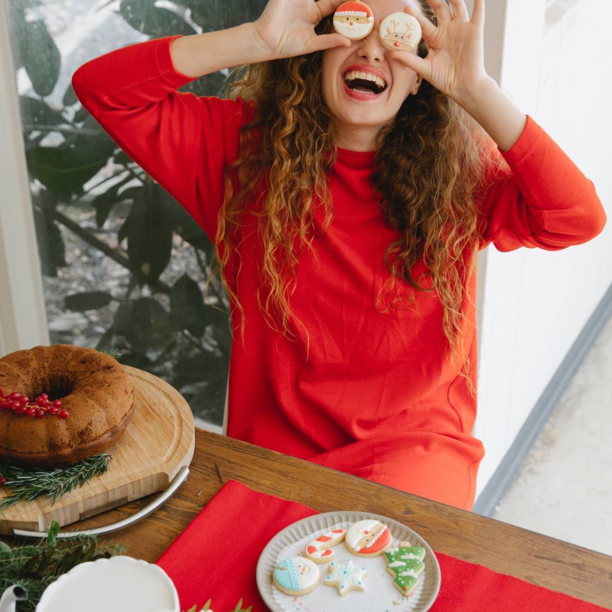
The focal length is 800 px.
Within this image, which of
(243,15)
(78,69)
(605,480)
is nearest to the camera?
(78,69)

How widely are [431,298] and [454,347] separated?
104mm

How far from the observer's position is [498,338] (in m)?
2.08

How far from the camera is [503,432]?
235 cm

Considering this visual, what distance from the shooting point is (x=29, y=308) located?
2.57 metres

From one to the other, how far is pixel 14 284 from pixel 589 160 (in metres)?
1.82

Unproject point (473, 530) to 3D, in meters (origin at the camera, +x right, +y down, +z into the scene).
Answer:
(0.22, 0.30, 1.07)

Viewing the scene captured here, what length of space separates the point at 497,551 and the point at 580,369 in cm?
221

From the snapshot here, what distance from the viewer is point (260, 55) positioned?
4.83 ft

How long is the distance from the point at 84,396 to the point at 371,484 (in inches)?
16.8

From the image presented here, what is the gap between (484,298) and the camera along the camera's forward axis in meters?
1.88

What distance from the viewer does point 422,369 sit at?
157cm

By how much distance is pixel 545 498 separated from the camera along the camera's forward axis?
8.33 ft

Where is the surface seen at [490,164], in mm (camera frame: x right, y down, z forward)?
(356, -272, 1557)

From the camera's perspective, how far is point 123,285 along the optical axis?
2.55 meters

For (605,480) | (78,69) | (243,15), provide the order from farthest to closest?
(605,480), (243,15), (78,69)

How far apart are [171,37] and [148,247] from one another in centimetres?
106

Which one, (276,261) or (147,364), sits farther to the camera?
(147,364)

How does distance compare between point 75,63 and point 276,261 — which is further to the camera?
point 75,63

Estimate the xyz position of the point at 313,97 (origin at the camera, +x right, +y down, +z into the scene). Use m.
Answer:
(0.01, -0.40, 1.53)

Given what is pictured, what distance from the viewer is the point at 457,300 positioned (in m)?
1.56

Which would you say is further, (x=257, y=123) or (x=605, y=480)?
(x=605, y=480)

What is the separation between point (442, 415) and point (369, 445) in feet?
0.63
